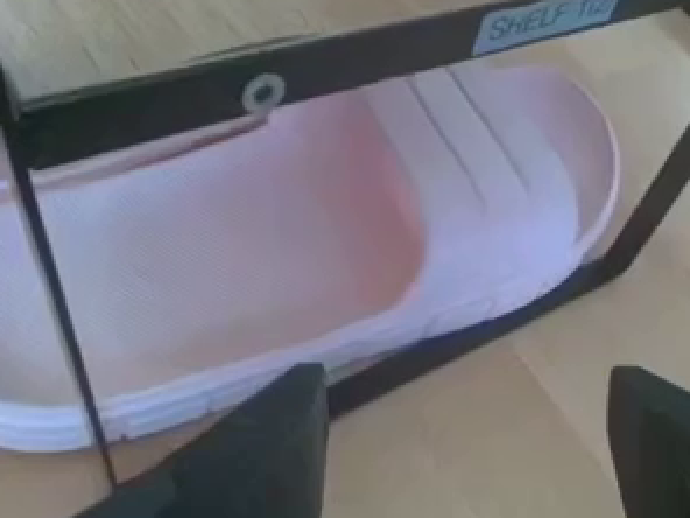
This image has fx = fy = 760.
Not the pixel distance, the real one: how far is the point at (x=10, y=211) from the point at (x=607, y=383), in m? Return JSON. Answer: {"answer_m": 0.205}
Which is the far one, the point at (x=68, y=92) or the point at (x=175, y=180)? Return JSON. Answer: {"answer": "point at (x=175, y=180)"}
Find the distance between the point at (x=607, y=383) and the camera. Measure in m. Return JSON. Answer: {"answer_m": 0.263}
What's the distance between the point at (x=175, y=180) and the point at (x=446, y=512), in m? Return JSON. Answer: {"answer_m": 0.140}
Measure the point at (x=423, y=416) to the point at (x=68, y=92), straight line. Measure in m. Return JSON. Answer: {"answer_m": 0.183}
